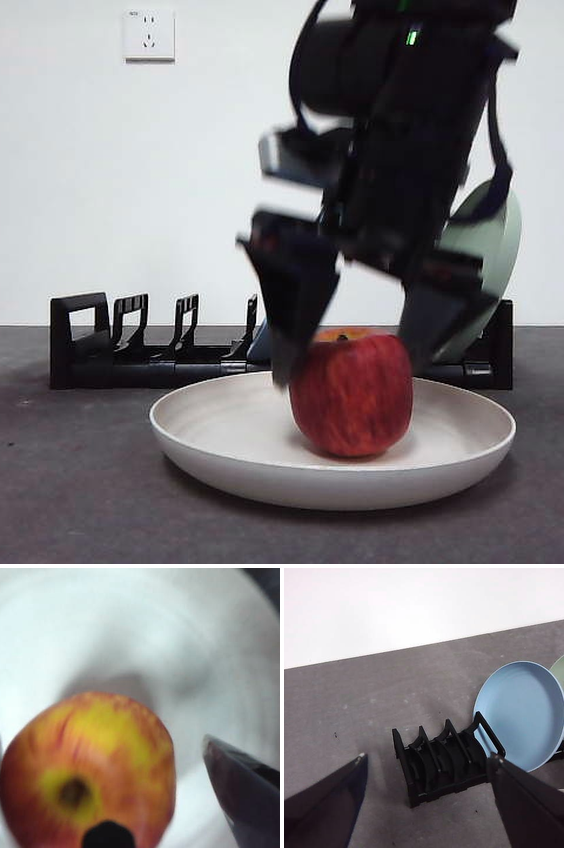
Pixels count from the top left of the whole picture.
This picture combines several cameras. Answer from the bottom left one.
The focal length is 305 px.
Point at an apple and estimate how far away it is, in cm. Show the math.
Location: (92, 774)
Edges: (0, 770), (174, 770)
Apparent size = 174 - 0 = 174 px
Real size: about 6.1 cm
Distance from the camera = focal length * real size / apparent size = 305 * 6.1 / 174 = 10.7 cm
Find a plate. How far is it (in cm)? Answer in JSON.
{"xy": [85, 604], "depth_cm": 15.8}
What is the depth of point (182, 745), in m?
0.162
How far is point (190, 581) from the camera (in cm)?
13.4
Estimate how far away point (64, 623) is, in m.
0.160
